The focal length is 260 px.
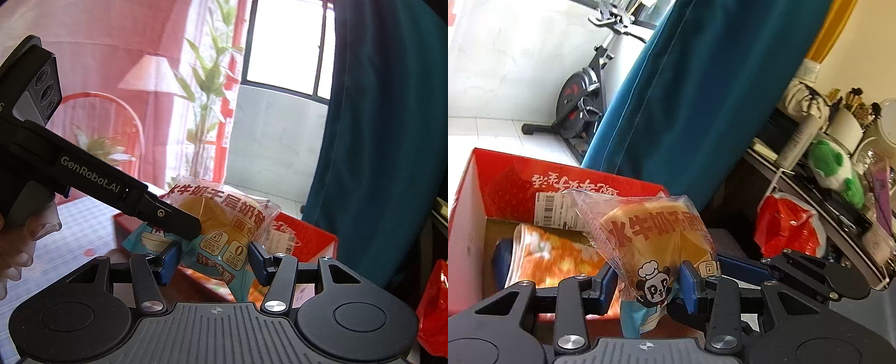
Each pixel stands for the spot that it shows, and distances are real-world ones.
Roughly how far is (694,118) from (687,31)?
161mm

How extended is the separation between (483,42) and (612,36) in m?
0.871

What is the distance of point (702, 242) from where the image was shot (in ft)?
0.527

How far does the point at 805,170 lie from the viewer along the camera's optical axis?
23.97 inches

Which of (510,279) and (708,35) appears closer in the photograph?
(510,279)

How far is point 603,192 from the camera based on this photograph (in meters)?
0.379

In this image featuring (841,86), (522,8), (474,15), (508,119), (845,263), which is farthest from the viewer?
(508,119)

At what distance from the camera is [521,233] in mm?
269

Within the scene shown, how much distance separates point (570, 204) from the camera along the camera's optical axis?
363 mm

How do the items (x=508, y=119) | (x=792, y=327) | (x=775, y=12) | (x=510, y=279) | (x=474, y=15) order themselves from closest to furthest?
1. (x=792, y=327)
2. (x=510, y=279)
3. (x=775, y=12)
4. (x=474, y=15)
5. (x=508, y=119)

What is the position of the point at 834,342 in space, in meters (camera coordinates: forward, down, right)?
(0.049, 0.041, 0.045)

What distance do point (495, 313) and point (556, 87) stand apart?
2010mm

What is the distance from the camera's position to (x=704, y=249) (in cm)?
15.8

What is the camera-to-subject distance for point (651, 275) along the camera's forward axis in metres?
0.132

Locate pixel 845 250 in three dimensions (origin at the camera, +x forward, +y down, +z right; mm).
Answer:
(464, 140, 388)

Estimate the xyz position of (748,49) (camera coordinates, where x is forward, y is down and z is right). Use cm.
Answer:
(39.9, -23.4, 13.8)

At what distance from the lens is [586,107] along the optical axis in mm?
1335

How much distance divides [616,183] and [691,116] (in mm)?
187

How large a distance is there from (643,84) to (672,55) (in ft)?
0.224

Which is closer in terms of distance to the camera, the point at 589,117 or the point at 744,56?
the point at 744,56

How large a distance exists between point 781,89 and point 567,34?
1704 mm

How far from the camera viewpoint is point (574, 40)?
1.601m

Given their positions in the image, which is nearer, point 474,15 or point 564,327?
point 564,327
